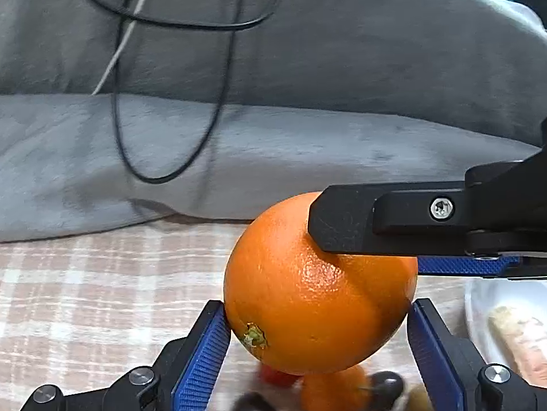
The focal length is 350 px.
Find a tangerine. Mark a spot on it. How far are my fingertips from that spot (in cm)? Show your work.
Where the fingertips would meet: pixel (319, 305), depth ≈ 13.1 cm
Tangerine: pixel (308, 310), depth ≈ 9.8 cm
Ahead = object depth − fingertip depth = 9.8 − 13.1 = -3.3 cm
Right of the fingertips ≈ -0.3 cm
Down from the fingertips ≈ -0.7 cm
Distance = √(ahead² + right² + down²) = √((-3.3)² + (-0.3)² + (-0.7)²) = 3.4 cm
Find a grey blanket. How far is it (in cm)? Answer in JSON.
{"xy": [44, 191], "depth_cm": 17.7}
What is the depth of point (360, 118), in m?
0.262
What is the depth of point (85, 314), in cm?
16.6
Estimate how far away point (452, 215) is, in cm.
7.2
